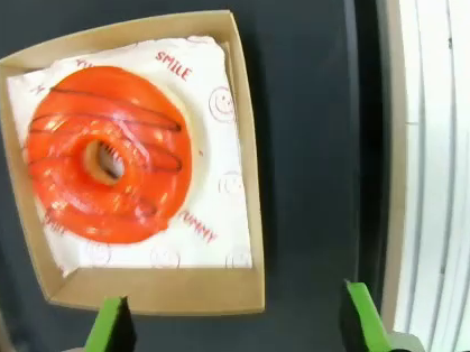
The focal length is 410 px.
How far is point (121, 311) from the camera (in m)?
0.133
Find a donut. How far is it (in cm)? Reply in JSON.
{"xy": [86, 127], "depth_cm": 18.7}
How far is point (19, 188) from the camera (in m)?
0.215
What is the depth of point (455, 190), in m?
0.329
